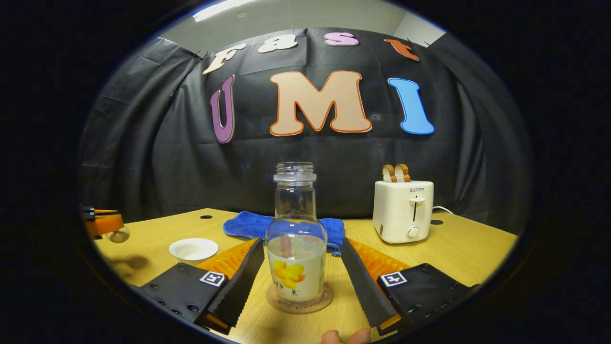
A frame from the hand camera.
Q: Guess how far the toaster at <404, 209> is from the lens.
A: That's 275 mm.
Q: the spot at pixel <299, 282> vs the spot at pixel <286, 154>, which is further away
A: Probably the spot at pixel <286, 154>.
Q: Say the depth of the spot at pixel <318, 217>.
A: 542 mm.
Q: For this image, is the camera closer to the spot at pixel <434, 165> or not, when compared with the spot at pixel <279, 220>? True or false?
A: False
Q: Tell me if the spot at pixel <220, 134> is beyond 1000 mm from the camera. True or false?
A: False
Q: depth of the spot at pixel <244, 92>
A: The depth is 548 mm.
